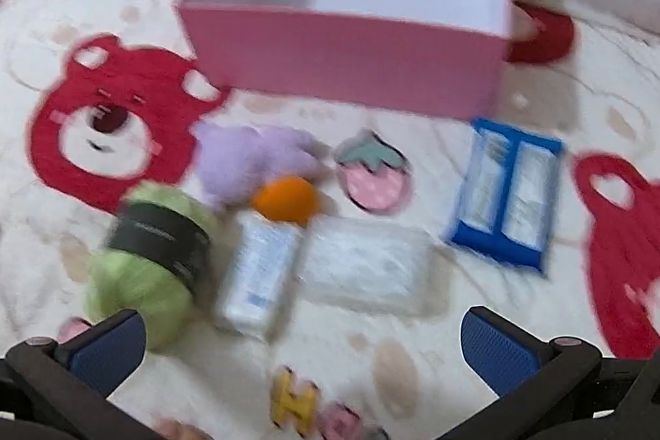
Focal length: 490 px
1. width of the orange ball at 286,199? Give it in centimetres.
Approximately 5.2cm.
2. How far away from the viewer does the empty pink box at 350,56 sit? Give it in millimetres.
Approximately 405mm.
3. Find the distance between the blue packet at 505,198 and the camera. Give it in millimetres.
Approximately 376mm.
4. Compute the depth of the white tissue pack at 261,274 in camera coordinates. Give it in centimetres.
Approximately 36.0cm.
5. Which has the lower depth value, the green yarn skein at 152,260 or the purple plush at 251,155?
The green yarn skein.
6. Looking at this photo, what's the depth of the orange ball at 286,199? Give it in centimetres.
Approximately 38.3cm.
